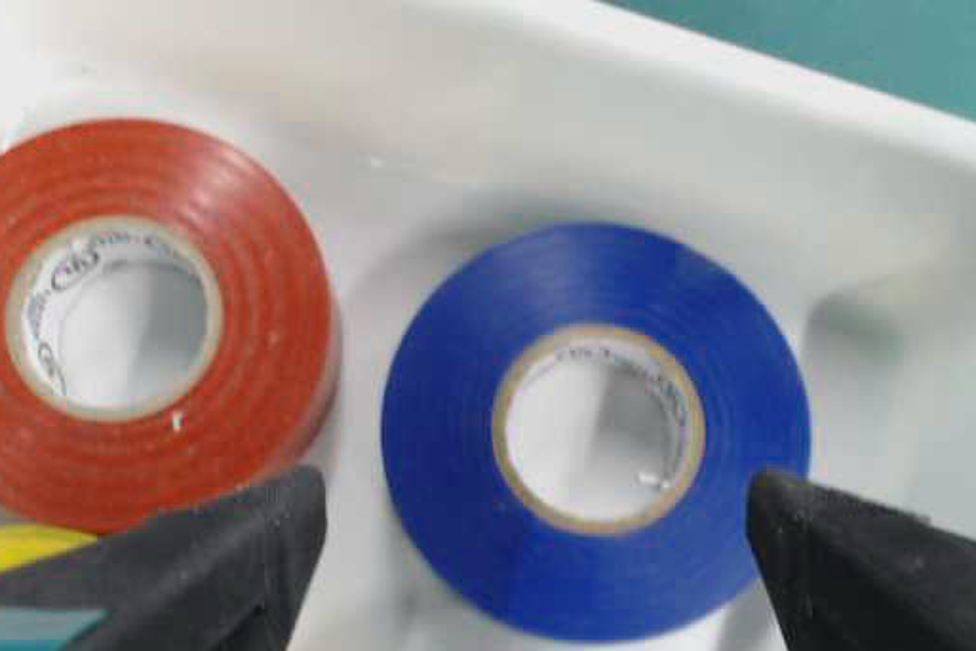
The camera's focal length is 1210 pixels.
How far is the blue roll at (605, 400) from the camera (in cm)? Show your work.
Physical span ≈ 7.5 cm
Endpoints: (496, 619), (684, 243)
Span in the image = sqrt((684 - 496)^2 + (619 - 243)^2) = 420 px
Depth = focal length * physical span / span in the image = 1210 * 7.5 / 420 = 21.6 cm
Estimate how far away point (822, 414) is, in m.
0.23
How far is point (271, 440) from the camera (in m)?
0.20
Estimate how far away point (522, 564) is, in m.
0.21
